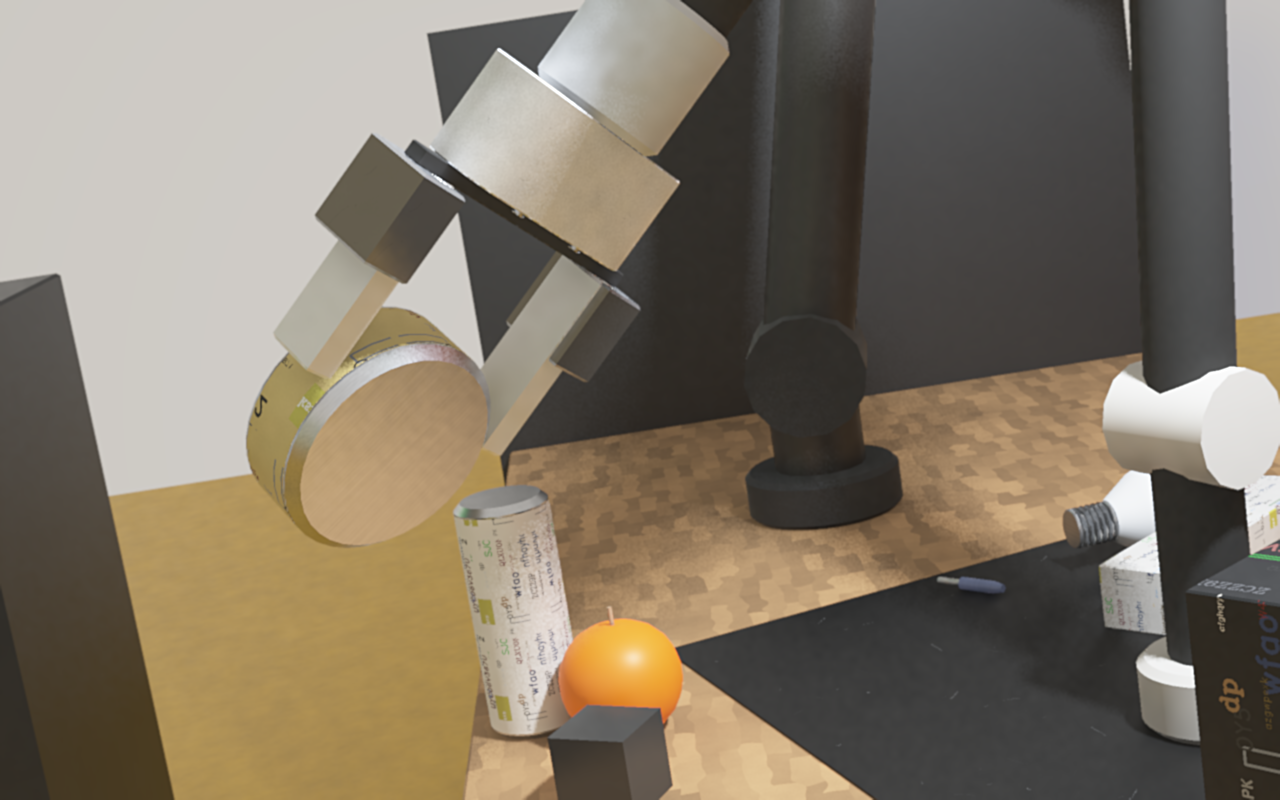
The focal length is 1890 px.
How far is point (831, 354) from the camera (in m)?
1.333
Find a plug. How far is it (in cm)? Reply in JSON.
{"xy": [974, 584], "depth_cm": 116.5}
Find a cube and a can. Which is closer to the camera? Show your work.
Cube: at (611, 754), depth ≈ 91.5 cm
Can: at (516, 606), depth ≈ 102.6 cm
Depths: 91.5 < 102.6
Closer: cube
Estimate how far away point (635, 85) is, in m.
0.635
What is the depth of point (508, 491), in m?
1.049
